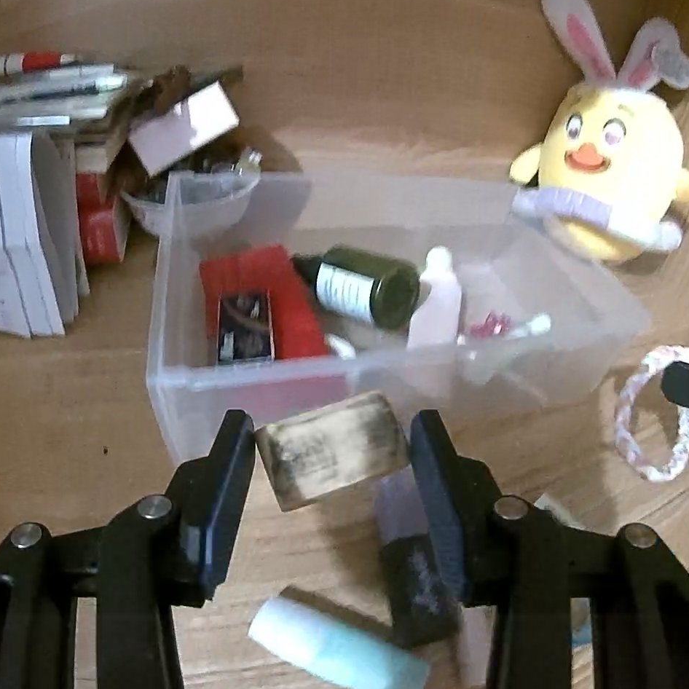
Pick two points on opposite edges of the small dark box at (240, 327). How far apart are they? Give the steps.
True size: about 2.7 cm
Endpoints: (217, 329), (271, 325)
Size in the image = sqrt((271 - 217)^2 + (329 - 325)^2) = 54 px
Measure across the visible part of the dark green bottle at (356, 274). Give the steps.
True size: about 3.9 cm
Endpoints: (346, 316), (363, 251)
Size in the image = sqrt((363 - 346)^2 + (316 - 251)^2) = 67 px
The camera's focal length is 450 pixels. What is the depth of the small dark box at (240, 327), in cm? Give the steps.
Distance = focal length * true size / size in the image = 450 * 2.7 / 54 = 22.5 cm
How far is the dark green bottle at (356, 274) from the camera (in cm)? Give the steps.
Distance = focal length * true size / size in the image = 450 * 3.9 / 67 = 26.2 cm
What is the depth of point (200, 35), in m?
0.293
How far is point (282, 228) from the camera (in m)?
0.298
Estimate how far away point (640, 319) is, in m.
0.212
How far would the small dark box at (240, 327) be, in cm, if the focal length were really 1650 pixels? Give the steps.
Distance = focal length * true size / size in the image = 1650 * 2.7 / 54 = 82.5 cm
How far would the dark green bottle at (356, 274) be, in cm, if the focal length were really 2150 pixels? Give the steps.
Distance = focal length * true size / size in the image = 2150 * 3.9 / 67 = 125.1 cm
